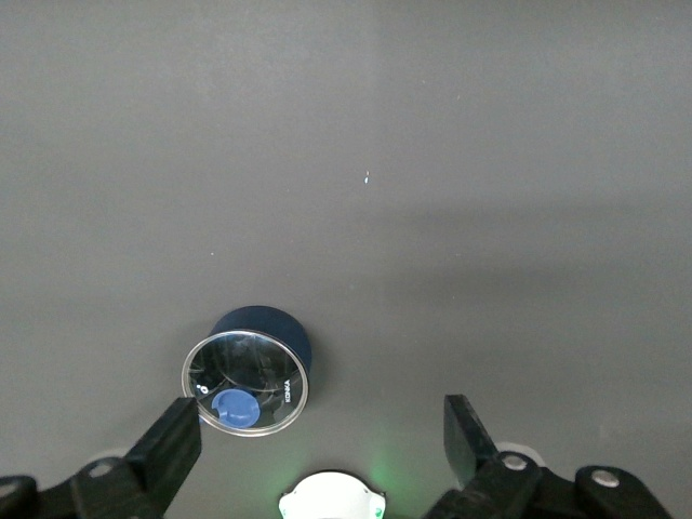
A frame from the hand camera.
- Distance from the blue pot located at <255, 362> to the point at <84, 230>?
- approx. 30.7cm
- distance camera the blue pot located at <255, 362>
- approx. 55.5cm
- Report the depth value at the point at <106, 92>.
- approx. 52.1cm
